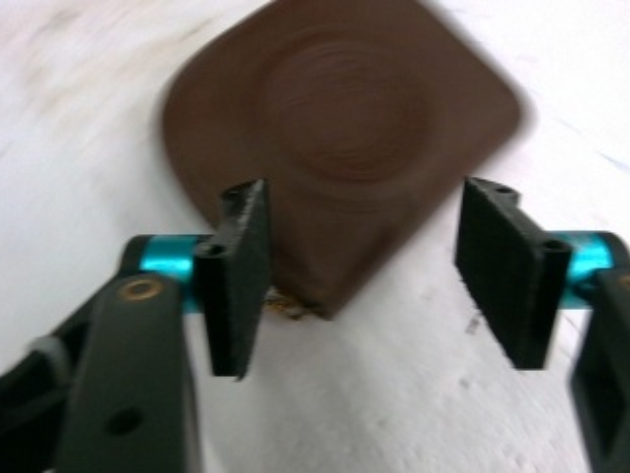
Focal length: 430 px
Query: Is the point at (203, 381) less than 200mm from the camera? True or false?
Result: True
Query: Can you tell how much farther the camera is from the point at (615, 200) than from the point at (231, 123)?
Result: About 39mm
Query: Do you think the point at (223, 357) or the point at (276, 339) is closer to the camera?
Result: The point at (223, 357)
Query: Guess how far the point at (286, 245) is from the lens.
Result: About 115mm
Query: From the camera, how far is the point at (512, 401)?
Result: About 123mm
